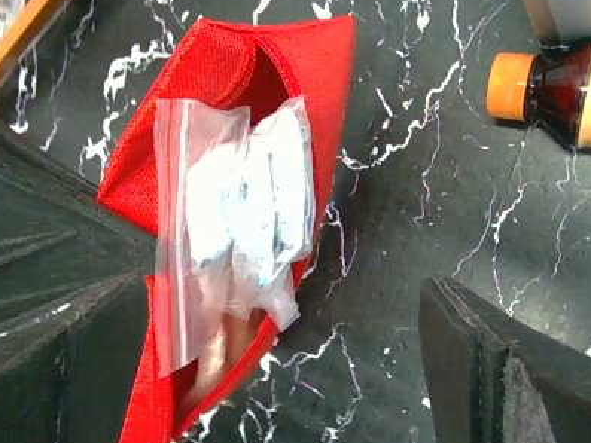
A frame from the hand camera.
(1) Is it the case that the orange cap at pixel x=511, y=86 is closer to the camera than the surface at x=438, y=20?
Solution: yes
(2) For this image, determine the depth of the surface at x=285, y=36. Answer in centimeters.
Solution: around 19.2 cm
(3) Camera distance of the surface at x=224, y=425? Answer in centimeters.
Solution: around 36.6 cm
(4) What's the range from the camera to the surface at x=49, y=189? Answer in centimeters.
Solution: around 17.5 cm
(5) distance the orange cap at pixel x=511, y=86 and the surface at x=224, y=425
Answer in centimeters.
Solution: around 25.9 cm
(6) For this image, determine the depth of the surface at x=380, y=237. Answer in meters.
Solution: around 0.310 m
